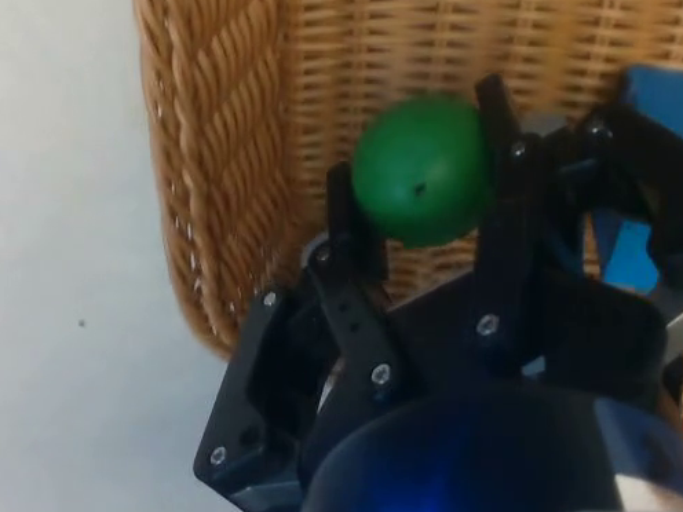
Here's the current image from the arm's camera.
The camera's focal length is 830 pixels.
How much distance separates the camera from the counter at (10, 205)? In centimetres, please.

34.3

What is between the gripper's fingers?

It is a round green object with a small dark spot.

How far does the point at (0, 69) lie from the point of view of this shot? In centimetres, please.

30.8

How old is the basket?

Can't tell from the photo.

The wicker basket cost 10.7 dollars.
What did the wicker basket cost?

10.7 dollars

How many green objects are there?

One

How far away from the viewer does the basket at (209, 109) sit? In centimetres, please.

25.1

